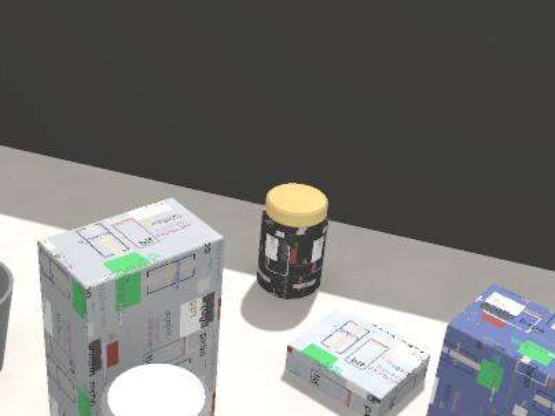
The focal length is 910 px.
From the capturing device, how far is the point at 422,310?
0.840 meters

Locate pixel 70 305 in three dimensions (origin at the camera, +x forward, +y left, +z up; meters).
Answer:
(0.569, 0.130, -0.061)

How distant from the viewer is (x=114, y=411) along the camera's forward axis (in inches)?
20.81

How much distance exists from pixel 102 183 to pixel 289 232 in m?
0.284

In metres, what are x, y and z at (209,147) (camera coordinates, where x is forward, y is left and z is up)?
(1.138, 0.085, 0.075)

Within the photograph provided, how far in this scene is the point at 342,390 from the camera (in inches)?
28.29

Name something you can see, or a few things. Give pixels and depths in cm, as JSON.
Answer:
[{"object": "jar", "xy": [293, 240], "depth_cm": 79.8}]

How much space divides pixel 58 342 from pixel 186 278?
97 mm

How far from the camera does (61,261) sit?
56.4 centimetres

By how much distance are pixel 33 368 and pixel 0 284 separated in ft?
0.240

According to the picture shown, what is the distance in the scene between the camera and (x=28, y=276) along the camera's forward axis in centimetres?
83.6

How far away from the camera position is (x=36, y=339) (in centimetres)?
76.2

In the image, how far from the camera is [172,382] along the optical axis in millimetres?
553

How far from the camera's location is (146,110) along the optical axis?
113.9cm
